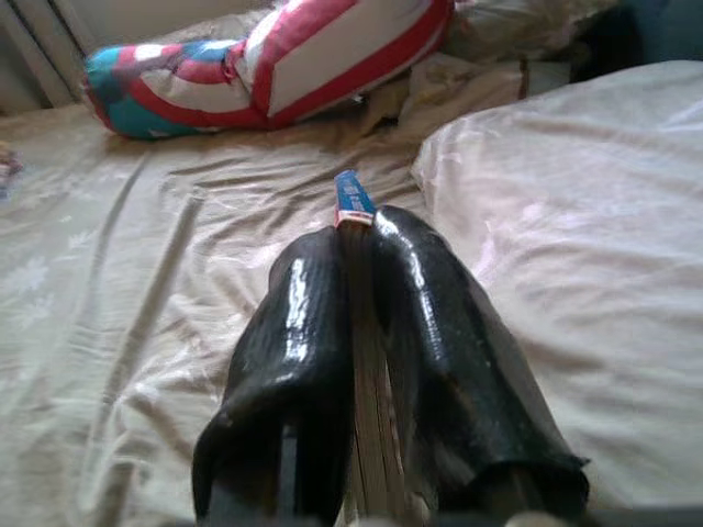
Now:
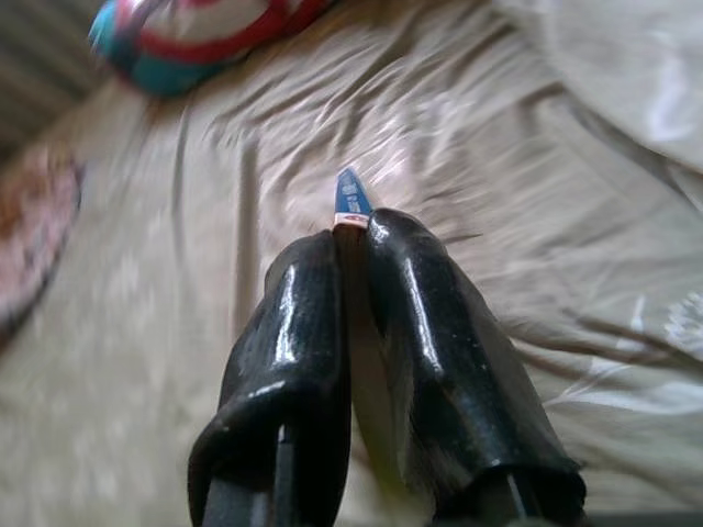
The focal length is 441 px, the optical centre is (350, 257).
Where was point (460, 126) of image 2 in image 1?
hidden
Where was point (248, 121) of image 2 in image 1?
[201, 182]
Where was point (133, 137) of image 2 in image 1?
[85, 158]
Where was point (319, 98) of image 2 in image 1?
[266, 186]
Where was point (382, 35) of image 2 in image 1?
[330, 159]
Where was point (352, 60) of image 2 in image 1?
[302, 168]
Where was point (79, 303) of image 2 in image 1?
out of view
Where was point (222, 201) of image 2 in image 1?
[153, 238]
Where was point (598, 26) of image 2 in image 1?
[461, 207]
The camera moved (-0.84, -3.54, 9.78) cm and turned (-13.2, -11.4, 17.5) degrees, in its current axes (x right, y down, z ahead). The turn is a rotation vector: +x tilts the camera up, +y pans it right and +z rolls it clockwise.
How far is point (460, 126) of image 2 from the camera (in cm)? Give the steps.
Match in image 1: hidden, so can't triangulate
Estimated depth ≈ 42.5 cm
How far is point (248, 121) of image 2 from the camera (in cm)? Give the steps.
Match in image 1: (201, 182)
Lens distortion: small
Corrected for the turn = (201, 182) rotated by (13.2, 11.4, -17.5) degrees = (256, 116)
Parallax in x = 256 - 248 = 8 px, too small to triangulate
Estimated depth ≈ 67.1 cm
